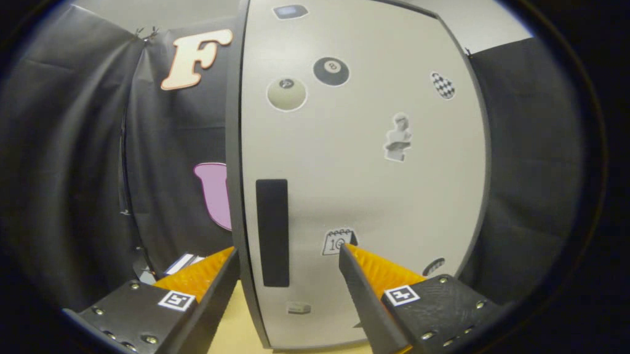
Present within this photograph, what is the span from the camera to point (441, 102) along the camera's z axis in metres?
0.21

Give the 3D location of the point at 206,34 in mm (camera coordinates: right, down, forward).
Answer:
(-426, -686, 534)

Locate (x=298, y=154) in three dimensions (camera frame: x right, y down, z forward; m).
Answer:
(-0.015, -0.025, 0.193)

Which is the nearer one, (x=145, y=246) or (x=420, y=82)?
(x=420, y=82)

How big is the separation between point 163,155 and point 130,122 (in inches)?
10.07

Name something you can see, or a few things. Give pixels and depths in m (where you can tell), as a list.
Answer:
- pale ball sticker (287, 94): 0.183 m
- checkered oval sticker (443, 85): 0.204 m
- eight-ball sticker (331, 71): 0.185 m
- bust sticker (398, 137): 0.203 m
- calendar sticker (338, 241)

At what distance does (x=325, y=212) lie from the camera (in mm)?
206

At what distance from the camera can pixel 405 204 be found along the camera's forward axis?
217 millimetres

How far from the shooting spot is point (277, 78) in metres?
0.18

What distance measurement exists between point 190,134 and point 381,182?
637mm

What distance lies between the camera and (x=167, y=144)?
56.9 cm

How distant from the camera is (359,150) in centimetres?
19.9

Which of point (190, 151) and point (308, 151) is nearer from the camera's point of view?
point (308, 151)

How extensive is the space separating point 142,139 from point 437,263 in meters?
0.96

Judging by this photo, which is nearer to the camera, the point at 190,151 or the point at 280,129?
the point at 280,129

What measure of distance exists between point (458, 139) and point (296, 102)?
217 millimetres

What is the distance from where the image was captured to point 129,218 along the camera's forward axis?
1.783 feet

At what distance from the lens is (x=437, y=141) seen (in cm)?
21.1
